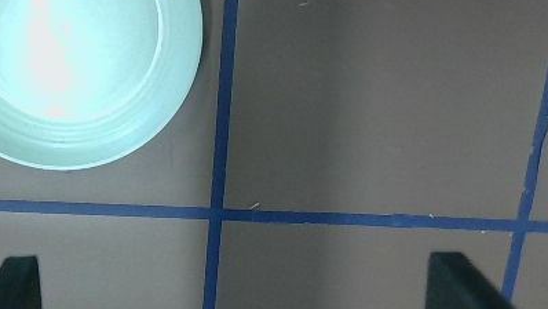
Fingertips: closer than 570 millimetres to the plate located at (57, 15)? yes
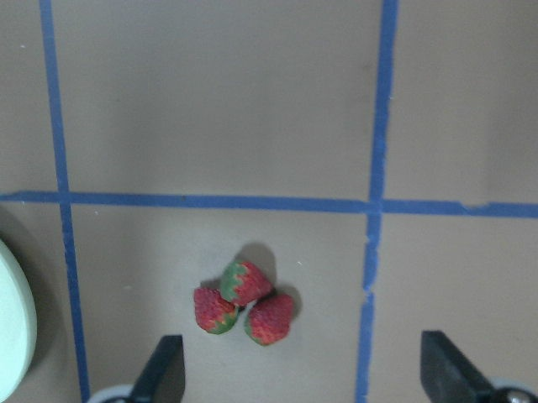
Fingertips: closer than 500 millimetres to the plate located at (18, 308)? yes
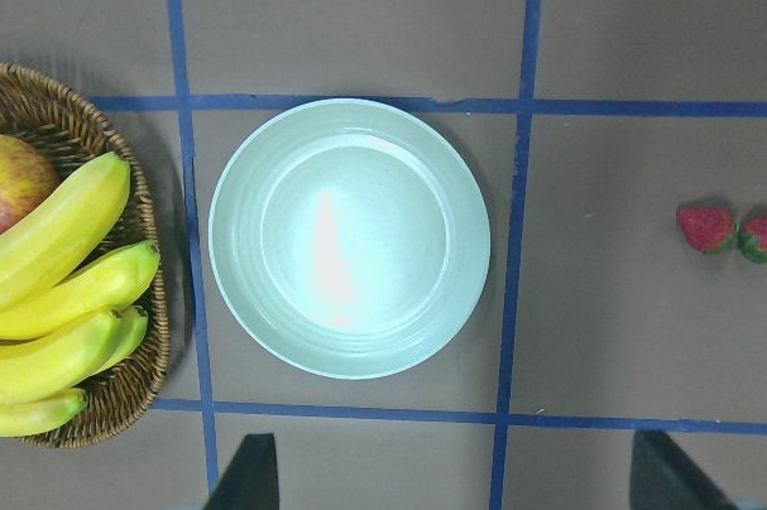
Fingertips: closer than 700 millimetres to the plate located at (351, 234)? yes
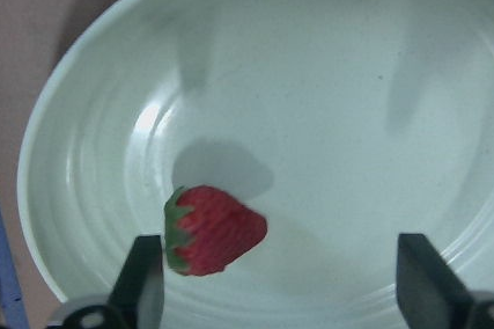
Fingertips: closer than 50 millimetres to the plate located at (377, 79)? no
